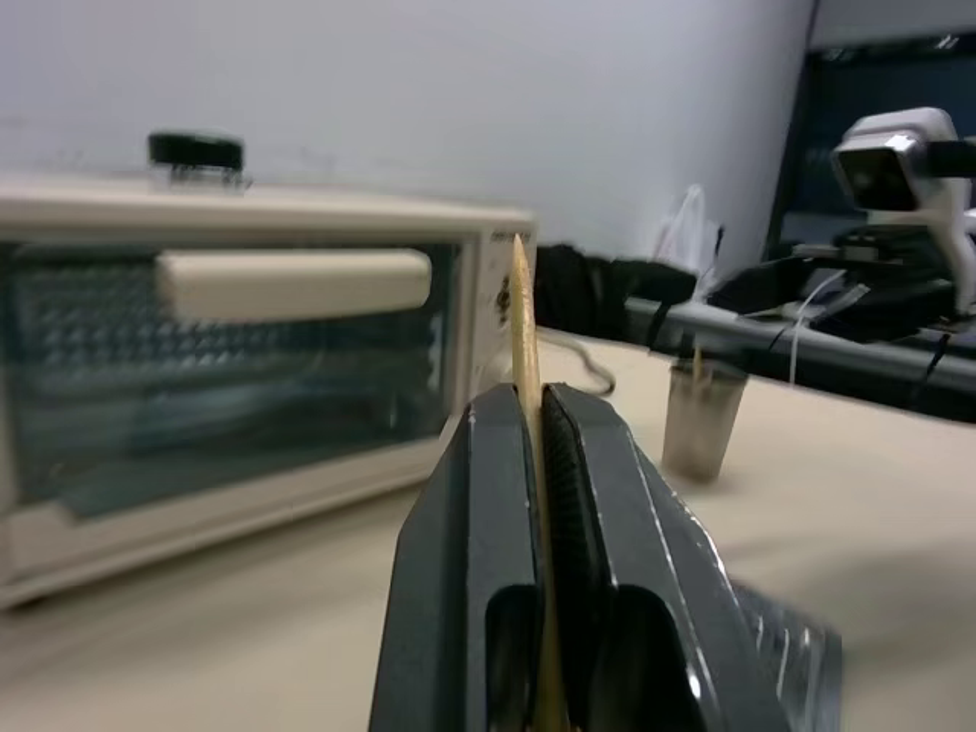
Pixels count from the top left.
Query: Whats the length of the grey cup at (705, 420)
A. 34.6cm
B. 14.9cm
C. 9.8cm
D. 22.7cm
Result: C
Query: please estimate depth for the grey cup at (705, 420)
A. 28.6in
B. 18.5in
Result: B
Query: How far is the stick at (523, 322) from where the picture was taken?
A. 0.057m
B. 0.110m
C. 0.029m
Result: B
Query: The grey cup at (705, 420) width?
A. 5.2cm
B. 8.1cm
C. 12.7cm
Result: A
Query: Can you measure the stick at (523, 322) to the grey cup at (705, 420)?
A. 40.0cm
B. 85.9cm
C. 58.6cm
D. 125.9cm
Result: A
